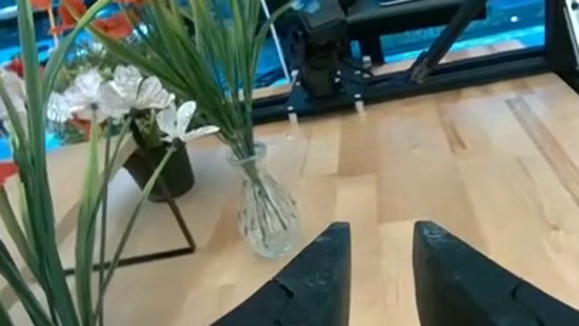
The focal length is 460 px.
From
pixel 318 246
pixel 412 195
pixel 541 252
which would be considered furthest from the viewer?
pixel 412 195

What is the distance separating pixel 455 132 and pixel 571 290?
0.289 meters

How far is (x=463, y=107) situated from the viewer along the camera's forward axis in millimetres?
641

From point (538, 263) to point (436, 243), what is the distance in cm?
33.6

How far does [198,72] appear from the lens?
36.2cm

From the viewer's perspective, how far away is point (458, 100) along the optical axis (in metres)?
0.663

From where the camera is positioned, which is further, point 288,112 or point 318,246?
point 288,112

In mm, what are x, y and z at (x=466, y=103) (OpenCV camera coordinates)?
(258, -86, 647)

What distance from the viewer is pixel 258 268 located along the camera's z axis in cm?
46.5

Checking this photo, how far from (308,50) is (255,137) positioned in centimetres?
15.7

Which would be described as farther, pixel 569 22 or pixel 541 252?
pixel 569 22

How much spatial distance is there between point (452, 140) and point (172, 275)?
1.202ft

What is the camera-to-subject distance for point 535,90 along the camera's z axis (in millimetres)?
626

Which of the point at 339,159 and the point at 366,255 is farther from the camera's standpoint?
the point at 339,159

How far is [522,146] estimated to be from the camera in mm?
518

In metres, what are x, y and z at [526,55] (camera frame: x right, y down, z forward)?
(0.374, -0.170, 0.691)

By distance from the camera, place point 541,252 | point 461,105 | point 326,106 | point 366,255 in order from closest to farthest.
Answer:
point 541,252
point 366,255
point 461,105
point 326,106

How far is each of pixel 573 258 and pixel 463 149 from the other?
8.36 inches

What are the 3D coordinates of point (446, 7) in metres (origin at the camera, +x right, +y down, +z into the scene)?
(0.331, -0.326, 0.941)

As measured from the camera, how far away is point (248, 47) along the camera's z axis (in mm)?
384

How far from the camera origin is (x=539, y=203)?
1.399 feet

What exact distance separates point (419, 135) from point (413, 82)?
0.136m

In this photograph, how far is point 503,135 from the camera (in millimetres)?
552
